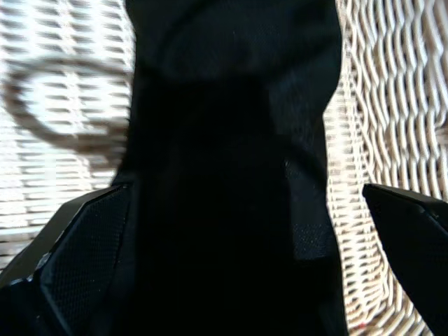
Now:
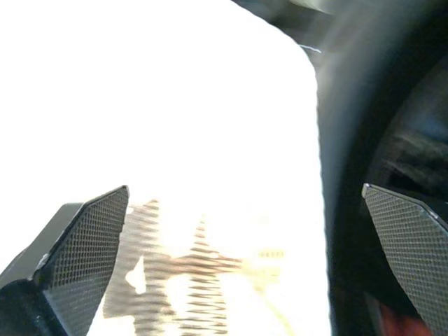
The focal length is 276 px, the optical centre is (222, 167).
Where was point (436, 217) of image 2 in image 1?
on the gripper
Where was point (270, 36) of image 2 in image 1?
out of view
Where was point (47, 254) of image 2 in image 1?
on the gripper
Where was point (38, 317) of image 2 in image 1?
on the gripper
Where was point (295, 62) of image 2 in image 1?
out of view
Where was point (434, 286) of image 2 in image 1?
on the gripper
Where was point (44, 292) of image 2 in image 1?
on the gripper
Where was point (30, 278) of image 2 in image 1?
on the gripper
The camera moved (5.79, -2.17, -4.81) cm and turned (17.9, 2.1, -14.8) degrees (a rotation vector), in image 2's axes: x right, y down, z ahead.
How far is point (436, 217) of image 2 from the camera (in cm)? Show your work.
Match in image 1: it moves with the camera, so can't triangulate
Depth by eye ≈ 7.6 cm
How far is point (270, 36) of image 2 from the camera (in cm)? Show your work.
Match in image 1: out of view, so can't triangulate
Depth by eye ≈ 20.0 cm
